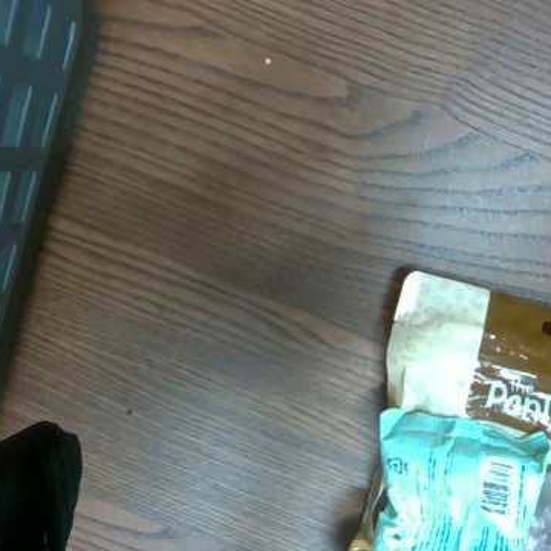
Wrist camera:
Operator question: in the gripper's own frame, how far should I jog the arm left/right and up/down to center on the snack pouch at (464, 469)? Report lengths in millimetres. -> 74 to the right, 114 down
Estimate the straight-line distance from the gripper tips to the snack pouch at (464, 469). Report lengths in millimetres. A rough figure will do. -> 170
